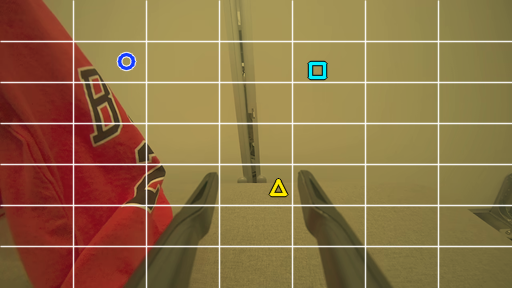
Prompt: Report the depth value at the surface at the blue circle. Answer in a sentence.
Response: The camera is 64.8 cm from the surface at the blue circle.

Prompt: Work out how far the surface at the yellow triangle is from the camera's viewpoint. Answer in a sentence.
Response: The depth is 45.7 cm.

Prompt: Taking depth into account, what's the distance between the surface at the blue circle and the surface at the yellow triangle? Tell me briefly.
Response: Straight line: 64.9 cm.

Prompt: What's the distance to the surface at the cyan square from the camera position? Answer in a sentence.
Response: It's 62.0 cm away.

